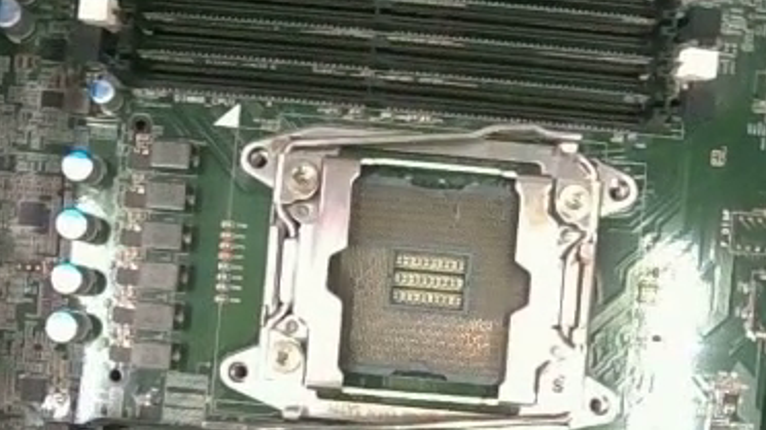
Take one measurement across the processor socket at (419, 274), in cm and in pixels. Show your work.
True size ≈ 8.2 cm
Edges: (269, 262), (589, 288)
Apparent size = √((589 - 269)² + (288 - 262)²) = 321 px
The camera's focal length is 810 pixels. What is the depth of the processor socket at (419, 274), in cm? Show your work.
Distance from the camera = focal length × true size / apparent size = 810 × 8.2 / 321 = 20.7 cm
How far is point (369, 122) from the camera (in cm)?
21.3
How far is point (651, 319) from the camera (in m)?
0.211
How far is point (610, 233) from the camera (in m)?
0.211
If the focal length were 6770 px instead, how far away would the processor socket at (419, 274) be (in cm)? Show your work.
Distance from the camera = focal length × true size / apparent size = 6770 × 8.2 / 321 = 172.9 cm
